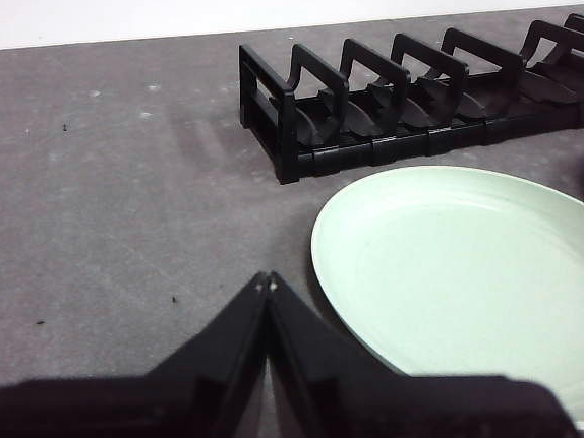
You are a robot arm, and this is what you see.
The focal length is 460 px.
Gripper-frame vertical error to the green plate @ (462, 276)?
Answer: down: 0.073 m
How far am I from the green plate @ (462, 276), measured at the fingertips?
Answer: 0.191 m
